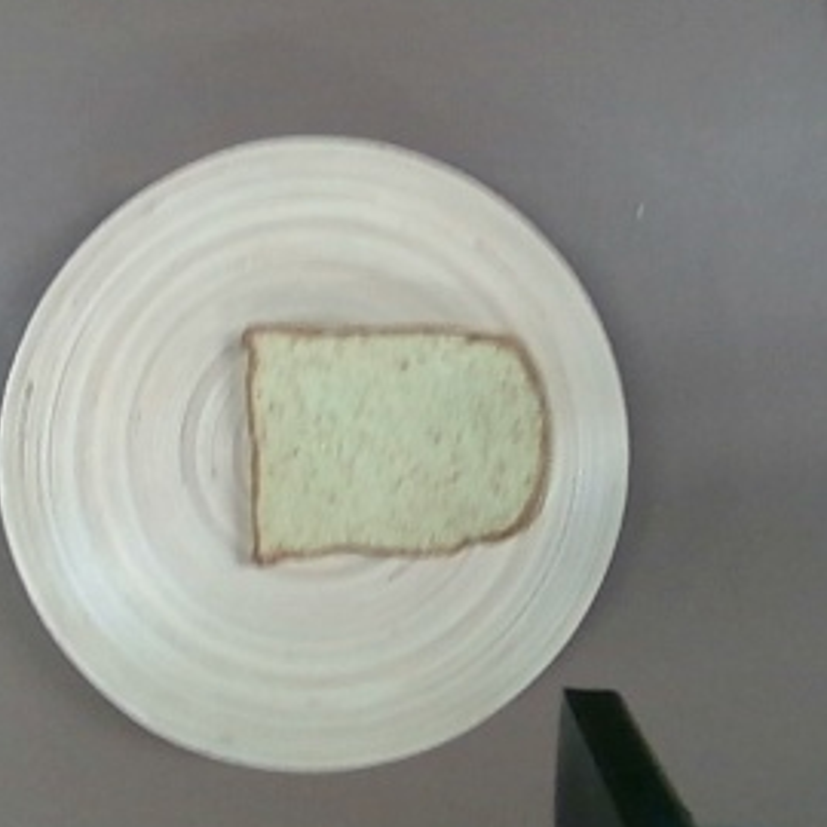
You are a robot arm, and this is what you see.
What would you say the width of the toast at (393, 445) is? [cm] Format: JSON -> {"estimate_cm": 14.4}
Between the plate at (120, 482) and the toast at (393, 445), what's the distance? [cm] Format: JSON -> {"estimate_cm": 13.5}
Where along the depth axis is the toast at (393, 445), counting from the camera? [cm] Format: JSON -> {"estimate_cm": 57.9}
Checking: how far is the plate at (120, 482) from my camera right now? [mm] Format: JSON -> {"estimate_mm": 587}
